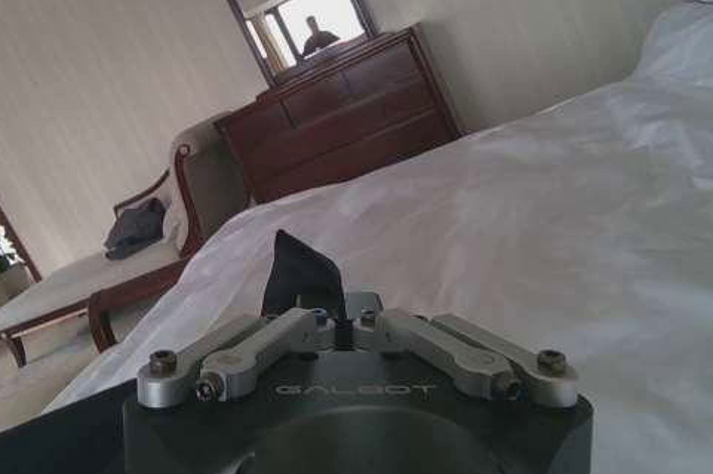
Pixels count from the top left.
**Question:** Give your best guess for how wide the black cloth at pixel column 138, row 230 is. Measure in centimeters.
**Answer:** My estimate is 26.5 cm.

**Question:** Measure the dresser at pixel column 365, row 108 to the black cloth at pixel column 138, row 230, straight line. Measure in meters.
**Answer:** Somewhere around 1.468 m.

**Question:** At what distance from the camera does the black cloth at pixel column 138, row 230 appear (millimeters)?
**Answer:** Maybe 3318 mm.

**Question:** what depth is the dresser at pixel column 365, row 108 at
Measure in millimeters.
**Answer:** Somewhere near 2919 mm.

